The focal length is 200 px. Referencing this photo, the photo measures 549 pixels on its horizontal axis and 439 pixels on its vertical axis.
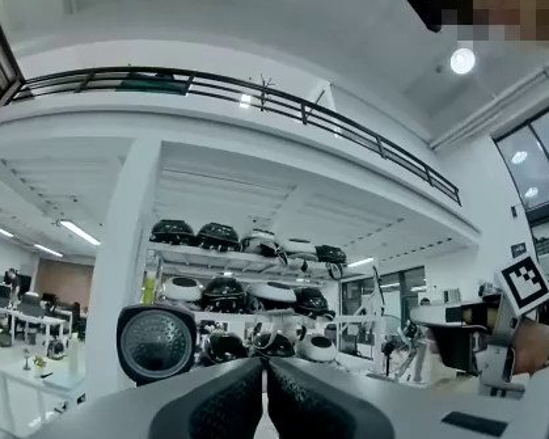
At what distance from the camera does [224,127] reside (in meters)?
1.649

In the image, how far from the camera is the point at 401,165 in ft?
9.751

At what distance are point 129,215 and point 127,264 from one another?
1.038 ft

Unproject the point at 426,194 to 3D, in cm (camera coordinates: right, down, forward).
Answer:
(206.3, -42.4, 243.2)

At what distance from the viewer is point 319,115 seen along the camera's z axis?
2622 mm

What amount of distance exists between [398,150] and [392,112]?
1385 millimetres

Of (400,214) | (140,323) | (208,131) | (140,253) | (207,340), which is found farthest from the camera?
(400,214)

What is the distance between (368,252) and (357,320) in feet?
10.786

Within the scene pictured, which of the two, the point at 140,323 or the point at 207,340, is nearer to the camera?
the point at 140,323

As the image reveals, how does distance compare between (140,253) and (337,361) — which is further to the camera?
(337,361)

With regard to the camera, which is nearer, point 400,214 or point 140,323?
point 140,323

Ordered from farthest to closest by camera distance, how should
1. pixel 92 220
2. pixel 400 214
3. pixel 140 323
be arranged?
pixel 92 220, pixel 400 214, pixel 140 323

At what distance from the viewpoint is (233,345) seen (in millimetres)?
1226

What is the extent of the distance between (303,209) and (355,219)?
0.947m

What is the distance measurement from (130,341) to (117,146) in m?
1.614

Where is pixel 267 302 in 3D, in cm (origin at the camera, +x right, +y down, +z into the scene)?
(-4.3, 57.4, 130.4)

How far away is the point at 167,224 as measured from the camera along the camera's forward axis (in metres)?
1.253

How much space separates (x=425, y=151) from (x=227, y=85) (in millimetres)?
4431

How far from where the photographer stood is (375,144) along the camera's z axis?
284.6 centimetres

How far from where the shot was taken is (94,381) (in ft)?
2.031

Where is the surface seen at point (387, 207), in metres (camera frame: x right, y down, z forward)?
(1.366, -0.185, 2.307)

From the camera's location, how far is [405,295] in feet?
15.789

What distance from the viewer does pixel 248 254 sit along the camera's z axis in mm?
1385
